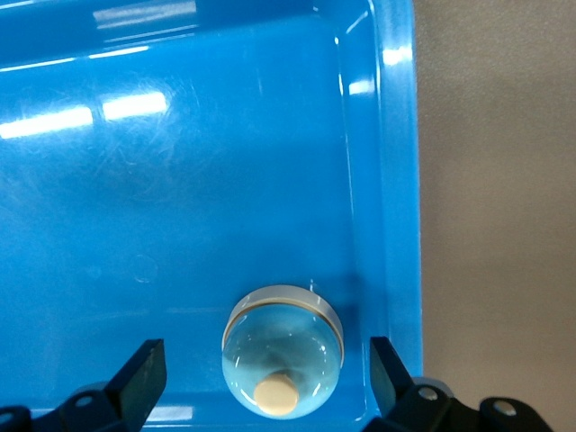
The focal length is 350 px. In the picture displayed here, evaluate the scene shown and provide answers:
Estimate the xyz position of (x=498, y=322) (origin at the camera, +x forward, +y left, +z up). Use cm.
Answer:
(17.9, -10.8, -5.5)

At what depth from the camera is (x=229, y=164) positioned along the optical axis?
0.167 meters

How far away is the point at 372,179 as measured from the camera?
14.4 cm

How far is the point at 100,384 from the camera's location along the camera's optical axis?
0.204m

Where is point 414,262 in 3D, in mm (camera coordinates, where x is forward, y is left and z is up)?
(141, -50, -18)

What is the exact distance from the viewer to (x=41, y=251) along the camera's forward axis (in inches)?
7.51

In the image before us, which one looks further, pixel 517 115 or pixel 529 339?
pixel 529 339

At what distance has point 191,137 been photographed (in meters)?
0.165

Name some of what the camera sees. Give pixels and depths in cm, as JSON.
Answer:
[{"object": "bell", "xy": [283, 346], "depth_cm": 15.5}]

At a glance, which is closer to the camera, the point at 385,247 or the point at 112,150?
the point at 385,247

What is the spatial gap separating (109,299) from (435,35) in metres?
0.210

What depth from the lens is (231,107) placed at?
159mm

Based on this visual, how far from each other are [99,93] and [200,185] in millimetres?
64

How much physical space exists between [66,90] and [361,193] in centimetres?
14.8

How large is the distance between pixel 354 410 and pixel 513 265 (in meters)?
0.117

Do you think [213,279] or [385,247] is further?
[213,279]

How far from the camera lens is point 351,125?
0.507 ft

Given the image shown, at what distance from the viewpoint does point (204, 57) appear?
0.507 ft
